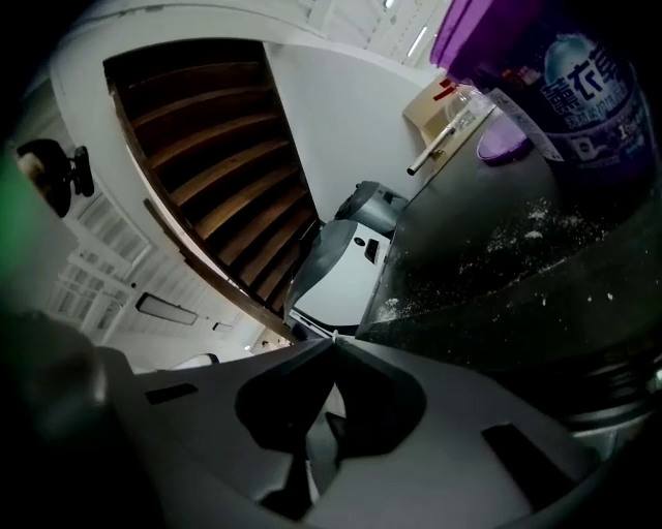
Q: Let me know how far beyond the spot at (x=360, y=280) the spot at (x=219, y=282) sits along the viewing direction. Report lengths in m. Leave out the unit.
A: 0.82
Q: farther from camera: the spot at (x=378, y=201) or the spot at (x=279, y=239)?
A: spot at (x=279, y=239)
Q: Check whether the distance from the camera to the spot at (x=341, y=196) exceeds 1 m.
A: yep
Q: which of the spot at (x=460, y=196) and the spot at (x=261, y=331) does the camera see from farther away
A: spot at (x=261, y=331)
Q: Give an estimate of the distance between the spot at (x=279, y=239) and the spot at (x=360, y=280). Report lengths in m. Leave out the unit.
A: 1.24
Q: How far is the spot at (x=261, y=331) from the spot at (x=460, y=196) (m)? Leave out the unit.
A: 5.36
